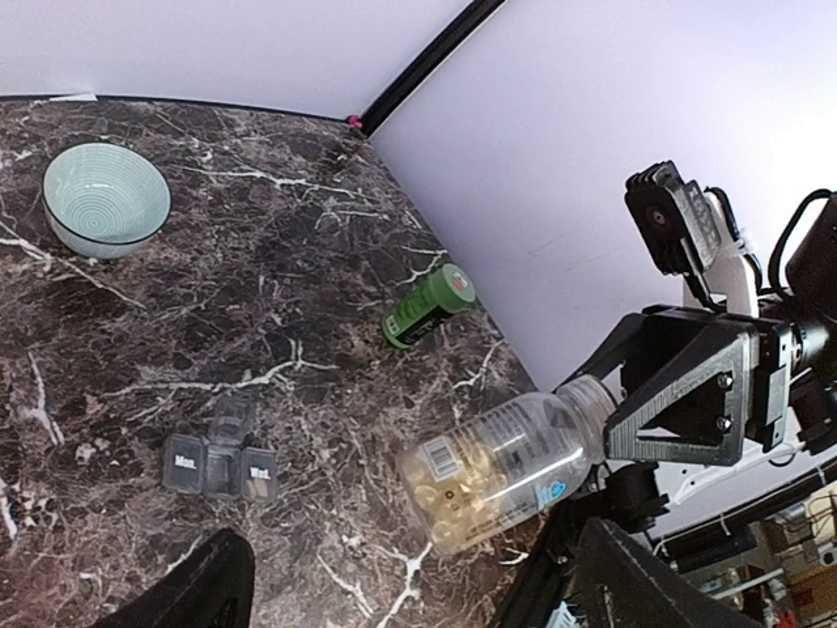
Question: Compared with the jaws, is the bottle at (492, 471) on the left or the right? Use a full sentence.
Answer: The bottle at (492, 471) lies to the gripper's right.

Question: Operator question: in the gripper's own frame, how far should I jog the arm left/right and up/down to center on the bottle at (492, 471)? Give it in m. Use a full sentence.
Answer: The alignment correction needed for the bottle at (492, 471) in the tool frame is 0.030 metres right and 0.034 metres down.

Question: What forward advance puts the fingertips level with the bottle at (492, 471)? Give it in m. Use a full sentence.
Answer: For the fingertips to be even with the bottle at (492, 471), the arm must advance 0.063 metres.

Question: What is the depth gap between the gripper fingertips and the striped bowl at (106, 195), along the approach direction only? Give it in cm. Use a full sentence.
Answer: Along the gripper's pointing direction, the striped bowl at (106, 195) lies ahead of the fingertips by 26.4 centimetres.

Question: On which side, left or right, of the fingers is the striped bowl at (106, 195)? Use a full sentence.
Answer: In the photo, the striped bowl at (106, 195) is found to the left of the gripper.

